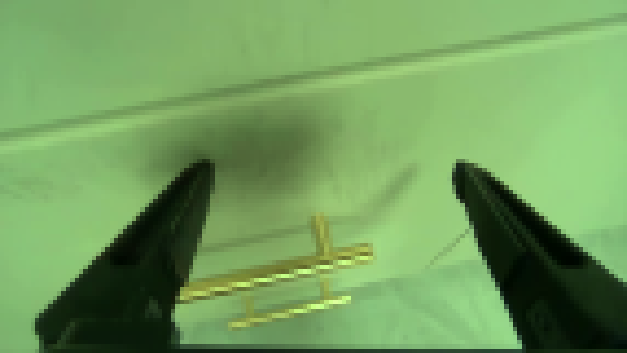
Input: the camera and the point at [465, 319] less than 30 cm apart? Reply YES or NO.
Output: NO.
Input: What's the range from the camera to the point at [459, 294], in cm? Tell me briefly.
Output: Approximately 59.1 cm.
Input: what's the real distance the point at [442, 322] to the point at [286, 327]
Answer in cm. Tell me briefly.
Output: I'd say 28.3 cm.
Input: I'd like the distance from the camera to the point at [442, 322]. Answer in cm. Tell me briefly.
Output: That's 57.5 cm.
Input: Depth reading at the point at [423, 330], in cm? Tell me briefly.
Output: Maybe 57.2 cm.
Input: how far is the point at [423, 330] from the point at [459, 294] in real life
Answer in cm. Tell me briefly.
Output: About 9.6 cm, straight-line.
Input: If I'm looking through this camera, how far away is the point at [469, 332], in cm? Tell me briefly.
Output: Its depth is about 56.4 cm.
